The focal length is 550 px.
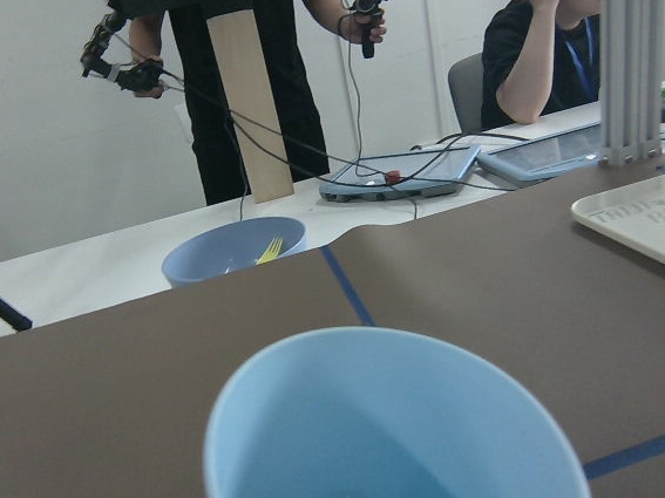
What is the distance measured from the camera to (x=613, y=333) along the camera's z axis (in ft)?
1.325

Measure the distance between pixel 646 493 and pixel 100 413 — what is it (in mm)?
440

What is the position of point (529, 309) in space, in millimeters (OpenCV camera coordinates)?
(165, 51, 460)

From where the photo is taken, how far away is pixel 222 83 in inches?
42.15

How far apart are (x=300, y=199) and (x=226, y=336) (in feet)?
2.053

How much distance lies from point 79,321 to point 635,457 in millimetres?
658

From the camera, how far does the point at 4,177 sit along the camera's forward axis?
7.091 feet

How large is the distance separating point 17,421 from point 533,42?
3.644 ft

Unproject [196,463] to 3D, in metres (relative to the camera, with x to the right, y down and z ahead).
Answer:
(-0.101, 0.160, 0.406)

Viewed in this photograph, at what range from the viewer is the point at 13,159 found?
215.6 centimetres

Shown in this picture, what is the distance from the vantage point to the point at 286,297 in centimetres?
61.7

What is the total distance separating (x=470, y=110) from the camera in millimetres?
1350

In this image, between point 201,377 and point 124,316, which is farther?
point 124,316

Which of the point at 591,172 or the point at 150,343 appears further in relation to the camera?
the point at 591,172

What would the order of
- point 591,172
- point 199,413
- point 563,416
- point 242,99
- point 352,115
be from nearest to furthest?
1. point 563,416
2. point 199,413
3. point 591,172
4. point 242,99
5. point 352,115

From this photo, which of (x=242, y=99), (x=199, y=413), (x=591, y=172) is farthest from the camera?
(x=242, y=99)

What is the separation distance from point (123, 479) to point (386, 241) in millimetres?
394

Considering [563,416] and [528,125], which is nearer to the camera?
[563,416]

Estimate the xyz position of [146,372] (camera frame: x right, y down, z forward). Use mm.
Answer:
(-190, 126, 554)

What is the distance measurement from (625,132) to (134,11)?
2.825 feet

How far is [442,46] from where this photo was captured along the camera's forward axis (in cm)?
257.0

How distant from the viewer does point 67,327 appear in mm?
719

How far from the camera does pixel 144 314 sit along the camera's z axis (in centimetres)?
68.9
